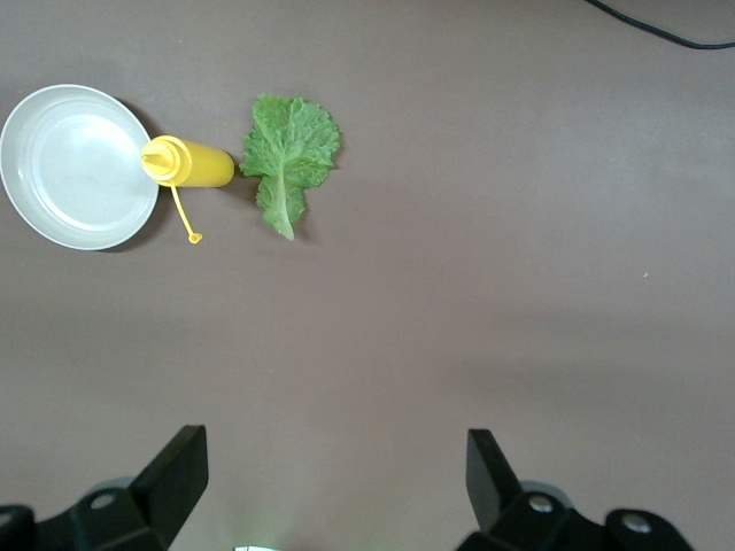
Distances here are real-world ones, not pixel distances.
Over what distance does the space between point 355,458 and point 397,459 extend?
2.40 inches

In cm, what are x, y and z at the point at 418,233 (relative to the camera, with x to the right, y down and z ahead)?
(6.1, -5.6, 57.0)

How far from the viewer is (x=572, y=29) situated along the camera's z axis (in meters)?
0.516

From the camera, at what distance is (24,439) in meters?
0.648

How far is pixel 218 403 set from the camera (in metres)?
0.627

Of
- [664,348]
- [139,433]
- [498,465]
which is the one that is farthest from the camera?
[139,433]

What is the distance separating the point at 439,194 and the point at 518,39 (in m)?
0.201

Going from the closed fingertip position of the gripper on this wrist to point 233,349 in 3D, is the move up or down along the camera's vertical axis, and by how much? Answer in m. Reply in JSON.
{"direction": "down", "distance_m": 0.039}

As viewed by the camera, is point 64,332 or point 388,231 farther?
point 64,332

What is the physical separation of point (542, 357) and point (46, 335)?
686 millimetres

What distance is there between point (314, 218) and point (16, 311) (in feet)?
1.434

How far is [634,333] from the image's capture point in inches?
23.08

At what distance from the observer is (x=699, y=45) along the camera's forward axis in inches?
20.27

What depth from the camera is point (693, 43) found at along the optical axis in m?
0.515

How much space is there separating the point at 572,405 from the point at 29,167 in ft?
2.558

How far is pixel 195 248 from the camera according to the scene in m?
0.585

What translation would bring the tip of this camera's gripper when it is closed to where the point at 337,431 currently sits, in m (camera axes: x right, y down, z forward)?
(-0.037, 0.158, 0.466)

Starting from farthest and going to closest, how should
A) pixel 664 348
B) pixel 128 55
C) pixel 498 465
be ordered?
pixel 664 348
pixel 128 55
pixel 498 465

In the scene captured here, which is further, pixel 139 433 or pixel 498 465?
pixel 139 433

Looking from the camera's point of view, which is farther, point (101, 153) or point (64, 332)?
point (64, 332)

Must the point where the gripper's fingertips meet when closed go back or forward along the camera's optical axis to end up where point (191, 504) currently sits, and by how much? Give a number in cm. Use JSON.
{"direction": "back", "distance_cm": 2.6}

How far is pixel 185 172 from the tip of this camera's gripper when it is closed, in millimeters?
356

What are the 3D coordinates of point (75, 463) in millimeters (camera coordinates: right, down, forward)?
(-439, 276, 654)

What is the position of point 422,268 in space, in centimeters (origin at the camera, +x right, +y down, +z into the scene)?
(6.7, -1.2, 57.9)

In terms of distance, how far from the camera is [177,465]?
12.7 centimetres

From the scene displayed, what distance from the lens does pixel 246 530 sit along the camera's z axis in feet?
2.191

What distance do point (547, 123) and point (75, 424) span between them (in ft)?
2.516
